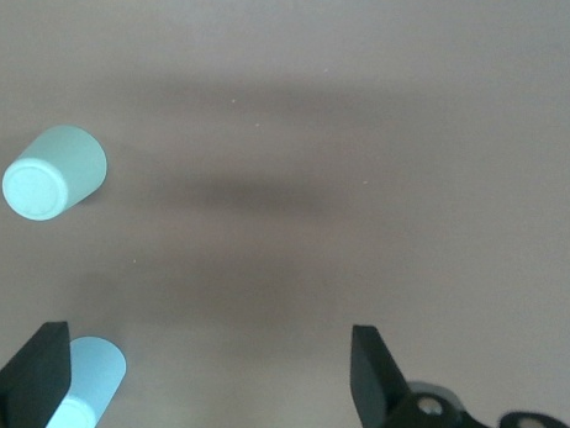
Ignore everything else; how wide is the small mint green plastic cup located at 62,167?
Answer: approx. 64 millimeters
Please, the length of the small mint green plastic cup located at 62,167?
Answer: approx. 99 millimeters
